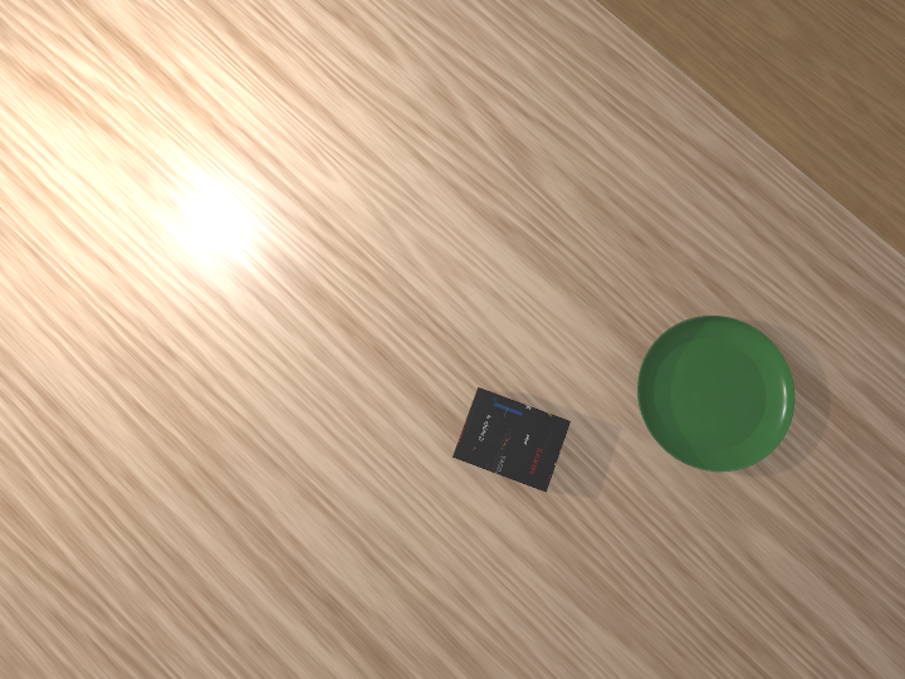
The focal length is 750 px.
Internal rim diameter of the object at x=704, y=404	16.8 centimeters
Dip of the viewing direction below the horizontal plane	81 degrees
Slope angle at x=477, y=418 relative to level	0 degrees
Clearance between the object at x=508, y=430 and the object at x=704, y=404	7.8 centimeters
